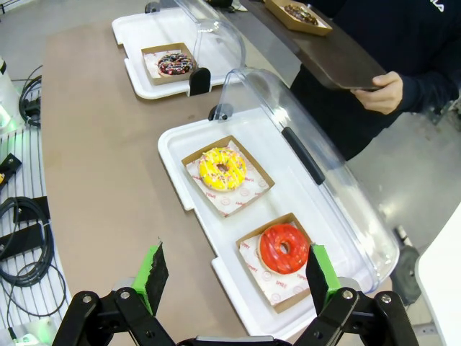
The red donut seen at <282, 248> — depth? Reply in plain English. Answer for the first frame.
Around 0.455 meters.
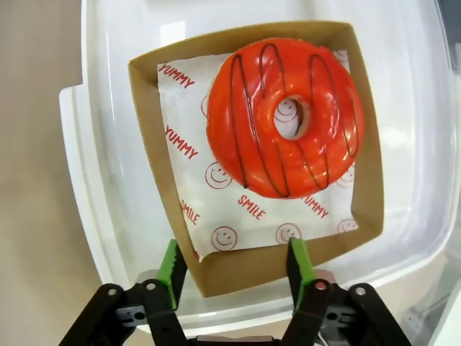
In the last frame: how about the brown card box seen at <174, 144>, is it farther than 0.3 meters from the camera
No
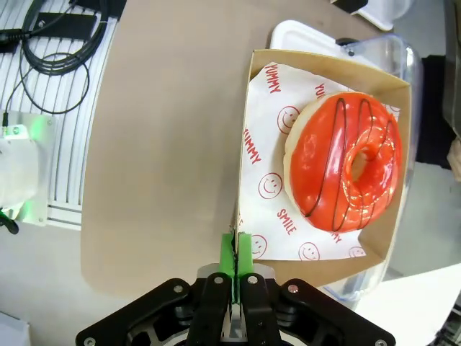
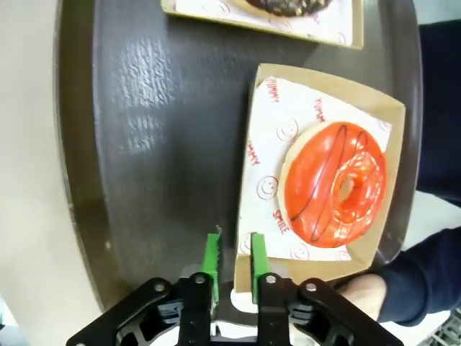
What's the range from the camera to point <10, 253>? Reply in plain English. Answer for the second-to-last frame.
I'd say 0.977 meters.
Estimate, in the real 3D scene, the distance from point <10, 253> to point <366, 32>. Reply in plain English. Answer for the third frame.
Roughly 1.722 meters.
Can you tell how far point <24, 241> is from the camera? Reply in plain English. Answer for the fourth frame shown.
0.323 meters, roughly.
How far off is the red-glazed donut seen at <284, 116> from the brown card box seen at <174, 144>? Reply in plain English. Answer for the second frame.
Approximately 0.070 meters.
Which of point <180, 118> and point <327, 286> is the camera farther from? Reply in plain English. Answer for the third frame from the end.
Point <180, 118> is farther.
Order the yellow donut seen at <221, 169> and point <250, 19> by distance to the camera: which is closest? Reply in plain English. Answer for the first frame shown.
The yellow donut seen at <221, 169>, I think.
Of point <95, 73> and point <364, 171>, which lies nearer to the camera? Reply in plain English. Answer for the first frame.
I'd say point <95, 73>.
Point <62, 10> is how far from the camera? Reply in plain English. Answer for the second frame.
About 0.132 meters from the camera.
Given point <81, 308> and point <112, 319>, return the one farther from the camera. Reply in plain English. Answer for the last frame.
Point <81, 308> is farther.
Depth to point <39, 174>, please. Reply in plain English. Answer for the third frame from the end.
Point <39, 174> sits about 0.156 meters away.
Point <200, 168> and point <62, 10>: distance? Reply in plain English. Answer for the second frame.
My estimate is 0.158 meters.
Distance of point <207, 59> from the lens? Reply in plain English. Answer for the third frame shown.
It's about 0.391 meters away.
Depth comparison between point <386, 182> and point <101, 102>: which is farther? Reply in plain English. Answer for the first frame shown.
My answer is point <386, 182>.
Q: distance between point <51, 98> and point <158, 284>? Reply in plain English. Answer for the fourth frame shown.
Estimated: 0.334 meters.
